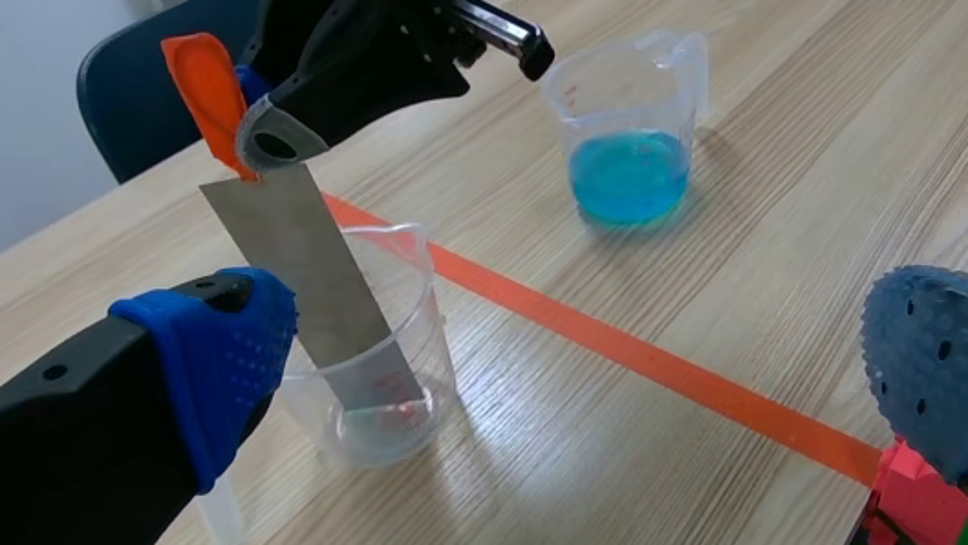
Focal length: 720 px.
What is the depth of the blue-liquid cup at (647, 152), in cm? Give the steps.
True size ≈ 11.2 cm
Edge pixels: (618, 43), (663, 212)
Size in the image = √((663 − 618)² + (212 − 43)²) = 175 px
Distance = focal length × true size ÷ size in the image = 720 × 11.2 ÷ 175 = 46.1 cm
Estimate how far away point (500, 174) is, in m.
0.522
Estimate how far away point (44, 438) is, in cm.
7.0
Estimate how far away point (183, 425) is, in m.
0.089
